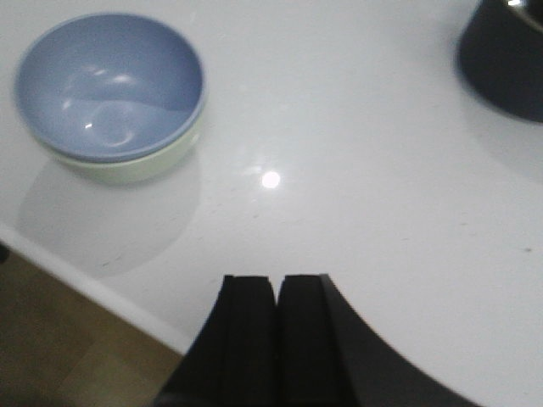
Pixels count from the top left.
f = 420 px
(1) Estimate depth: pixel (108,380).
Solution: 102.0 cm.
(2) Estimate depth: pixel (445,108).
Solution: 41.4 cm.
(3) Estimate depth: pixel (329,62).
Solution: 44.2 cm.
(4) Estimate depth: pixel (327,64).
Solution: 44.0 cm.
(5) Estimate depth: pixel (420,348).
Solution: 29.2 cm.
